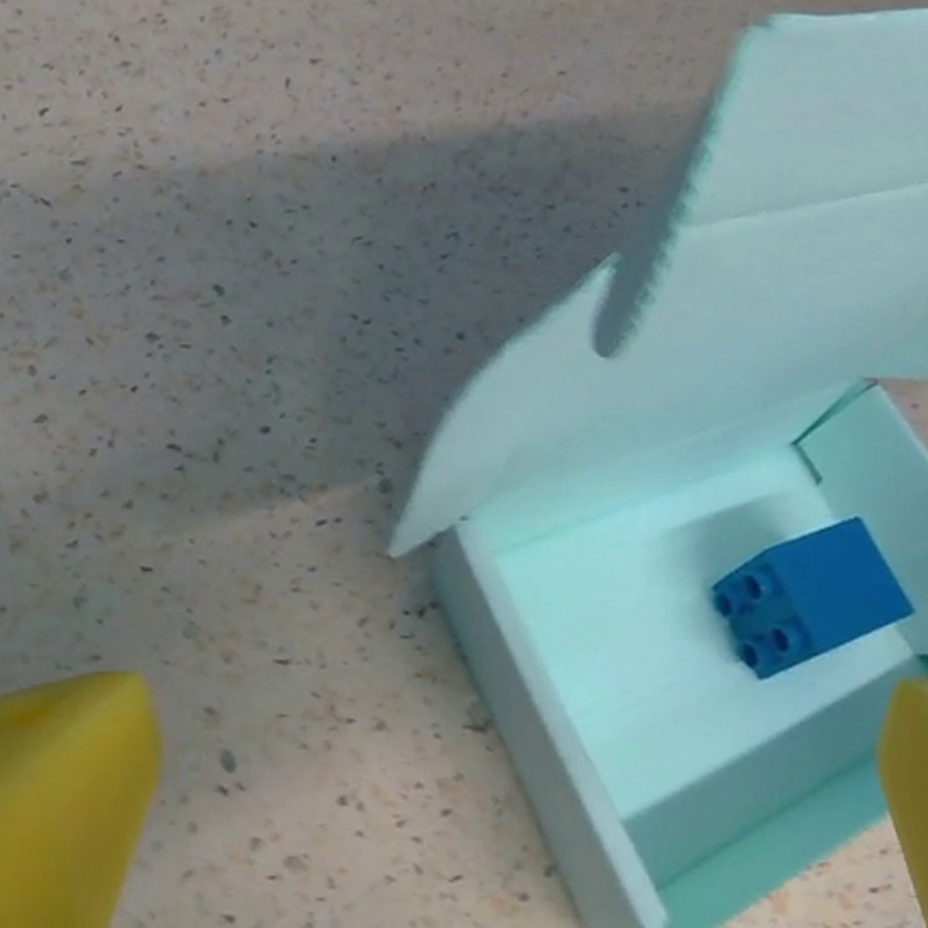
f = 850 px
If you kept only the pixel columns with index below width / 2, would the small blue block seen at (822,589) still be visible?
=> No.
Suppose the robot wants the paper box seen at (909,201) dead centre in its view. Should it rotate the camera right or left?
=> Right.
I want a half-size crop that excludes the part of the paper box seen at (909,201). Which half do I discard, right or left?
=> Right.
